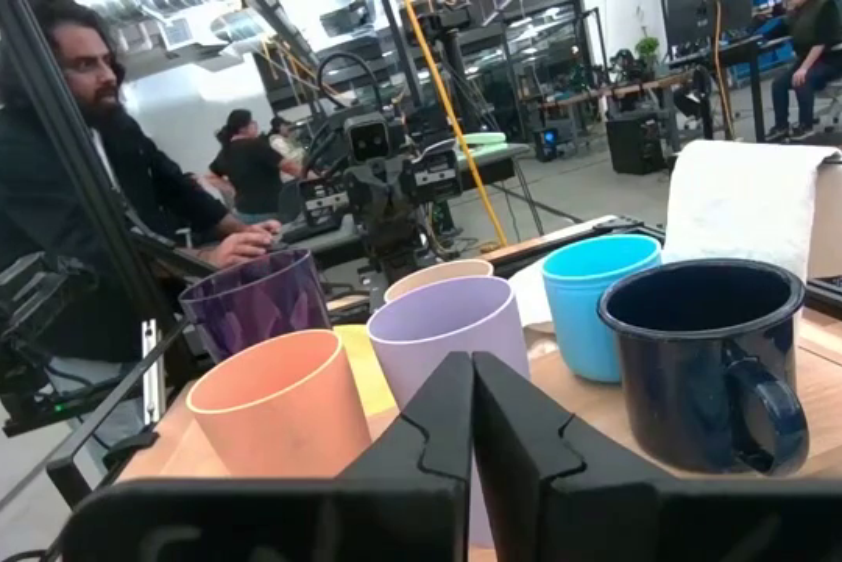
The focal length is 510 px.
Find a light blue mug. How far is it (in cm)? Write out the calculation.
Location: (596, 258)
Opposite edges: (567, 362), (612, 234)
Span in pixels = sqrt((612 - 567)**2 + (362 - 234)**2) = 136 px
Actual span ~ 10.8 cm
Distance = focal length * actual span / span in pixels = 510 * 10.8 / 136 = 40.5 cm
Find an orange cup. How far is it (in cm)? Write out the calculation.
Location: (273, 405)
Opposite edges: (206, 435), (355, 392)
Span in pixels = sqrt((355 - 206)**2 + (435 - 392)**2) = 155 px
Actual span ~ 6.8 cm
Distance = focal length * actual span / span in pixels = 510 * 6.8 / 155 = 22.4 cm
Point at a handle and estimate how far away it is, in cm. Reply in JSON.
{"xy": [752, 381], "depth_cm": 23.8}
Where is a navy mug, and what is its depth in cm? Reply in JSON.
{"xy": [700, 313], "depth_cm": 32.3}
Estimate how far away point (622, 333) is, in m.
0.272
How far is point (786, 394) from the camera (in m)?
0.231
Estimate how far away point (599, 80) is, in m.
5.267
